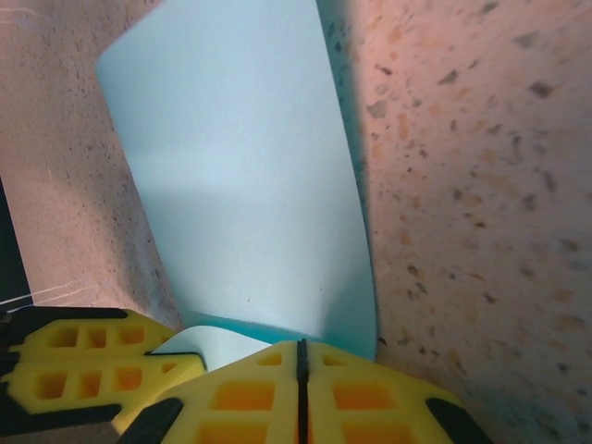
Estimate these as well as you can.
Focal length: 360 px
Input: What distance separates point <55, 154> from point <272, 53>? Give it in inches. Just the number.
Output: 10.0
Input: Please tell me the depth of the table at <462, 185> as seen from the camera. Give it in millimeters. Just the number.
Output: 63
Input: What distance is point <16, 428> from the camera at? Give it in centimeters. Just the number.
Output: 10.6
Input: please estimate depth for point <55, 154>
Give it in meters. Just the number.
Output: 0.268
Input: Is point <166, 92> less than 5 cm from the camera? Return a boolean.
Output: False
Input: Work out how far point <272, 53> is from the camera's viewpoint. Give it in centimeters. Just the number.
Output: 8.5
